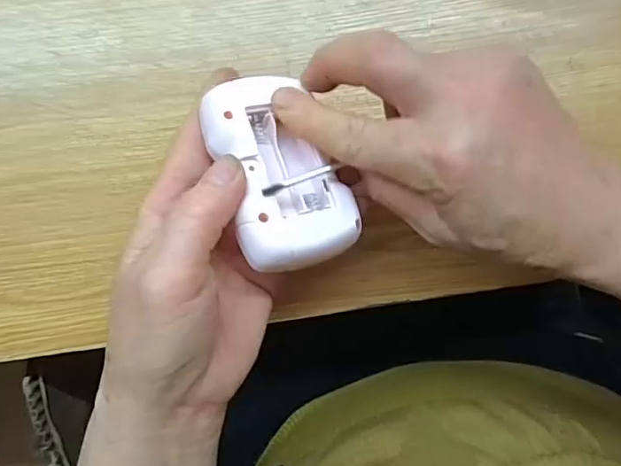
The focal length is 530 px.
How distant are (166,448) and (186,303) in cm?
7.0

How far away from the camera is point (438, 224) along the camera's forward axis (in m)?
0.213

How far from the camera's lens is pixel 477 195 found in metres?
0.191

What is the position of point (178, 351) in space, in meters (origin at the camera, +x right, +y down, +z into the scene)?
(-0.050, 0.045, 0.201)

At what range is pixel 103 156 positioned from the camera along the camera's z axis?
29.0 centimetres

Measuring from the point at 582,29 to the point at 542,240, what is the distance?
16.2 centimetres

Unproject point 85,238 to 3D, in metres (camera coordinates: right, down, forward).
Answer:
(-0.121, 0.003, 0.287)

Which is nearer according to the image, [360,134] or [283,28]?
[360,134]

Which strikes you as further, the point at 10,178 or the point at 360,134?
the point at 10,178

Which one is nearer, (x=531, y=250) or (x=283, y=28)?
(x=531, y=250)

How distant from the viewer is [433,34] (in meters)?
0.293

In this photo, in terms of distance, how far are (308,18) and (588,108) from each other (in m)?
0.163

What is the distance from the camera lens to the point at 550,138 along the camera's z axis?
0.653 ft

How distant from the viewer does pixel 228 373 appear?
22.9cm

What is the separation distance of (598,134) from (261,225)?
20.7 centimetres

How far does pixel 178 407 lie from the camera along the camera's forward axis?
0.217 metres

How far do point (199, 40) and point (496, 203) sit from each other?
0.603ft

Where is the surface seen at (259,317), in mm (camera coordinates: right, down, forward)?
(-24, 39, 246)

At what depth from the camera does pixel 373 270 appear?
0.288 metres

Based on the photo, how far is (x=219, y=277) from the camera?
237 millimetres

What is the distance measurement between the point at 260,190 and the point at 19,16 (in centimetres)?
18.3
